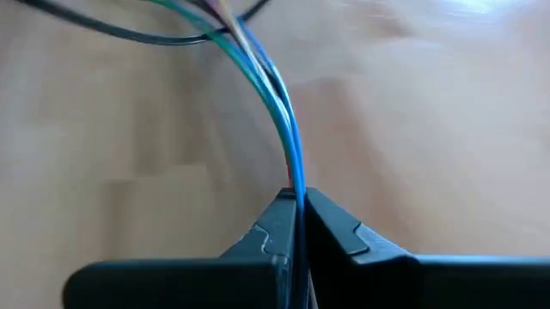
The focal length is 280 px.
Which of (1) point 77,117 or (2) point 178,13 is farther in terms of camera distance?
(2) point 178,13

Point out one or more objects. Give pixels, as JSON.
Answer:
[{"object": "cables", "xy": [284, 129]}]

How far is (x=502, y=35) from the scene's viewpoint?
165 millimetres

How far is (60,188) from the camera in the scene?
11.8cm

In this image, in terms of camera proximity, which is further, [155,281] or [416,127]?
[416,127]

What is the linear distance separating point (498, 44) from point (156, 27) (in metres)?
0.205

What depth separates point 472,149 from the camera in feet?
0.411

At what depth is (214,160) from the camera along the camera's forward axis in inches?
4.86

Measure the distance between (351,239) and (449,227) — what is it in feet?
0.218

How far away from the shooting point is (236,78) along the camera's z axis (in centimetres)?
14.8

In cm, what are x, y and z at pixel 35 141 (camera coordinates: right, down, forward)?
(-11.3, -0.7, 13.0)

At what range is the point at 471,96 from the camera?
14.1 cm

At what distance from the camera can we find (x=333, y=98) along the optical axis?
0.462 feet

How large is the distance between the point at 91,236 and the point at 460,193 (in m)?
0.150

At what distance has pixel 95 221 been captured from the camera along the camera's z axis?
0.110 meters

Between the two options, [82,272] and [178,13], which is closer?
[82,272]

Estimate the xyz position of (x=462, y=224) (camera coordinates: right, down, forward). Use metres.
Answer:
(0.074, 0.027, 0.108)

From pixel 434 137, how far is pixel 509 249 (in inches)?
2.05
